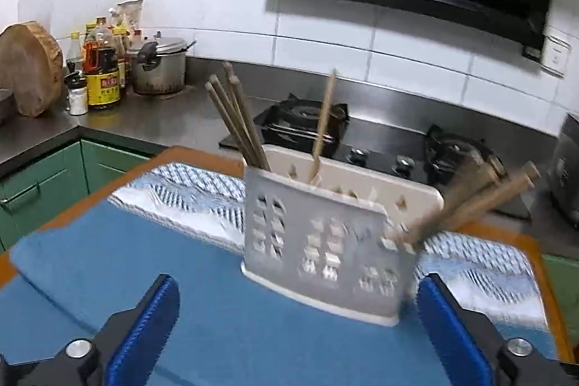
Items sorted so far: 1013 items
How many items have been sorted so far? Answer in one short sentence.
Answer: So far, 1013 items have been sorted.
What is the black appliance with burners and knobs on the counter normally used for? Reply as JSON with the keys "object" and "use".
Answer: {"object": "gas hob", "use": "cooking food"}
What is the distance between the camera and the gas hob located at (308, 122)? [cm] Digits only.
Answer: 88.3
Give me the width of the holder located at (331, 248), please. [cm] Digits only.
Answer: 17.9
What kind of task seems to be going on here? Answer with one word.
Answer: Tidying
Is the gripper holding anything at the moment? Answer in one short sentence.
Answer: The gripper's fingers are open and it doesn't appear to be holding anything.
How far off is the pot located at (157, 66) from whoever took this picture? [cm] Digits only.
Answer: 101.4
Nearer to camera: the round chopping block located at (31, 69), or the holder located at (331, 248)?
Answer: holder
